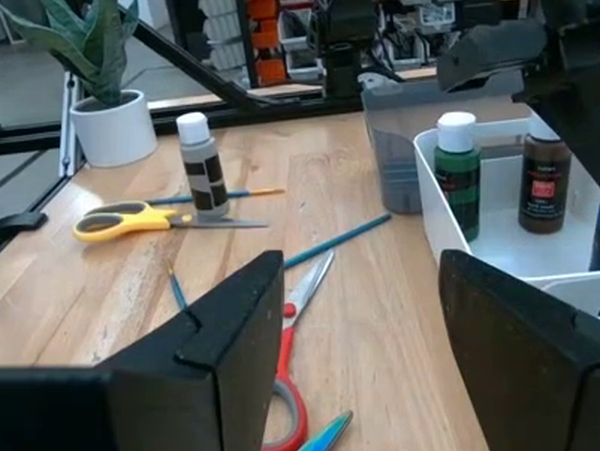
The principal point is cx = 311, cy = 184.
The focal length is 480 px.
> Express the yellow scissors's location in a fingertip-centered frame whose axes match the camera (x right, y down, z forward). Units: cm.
(-18.7, 1.4, 35.6)
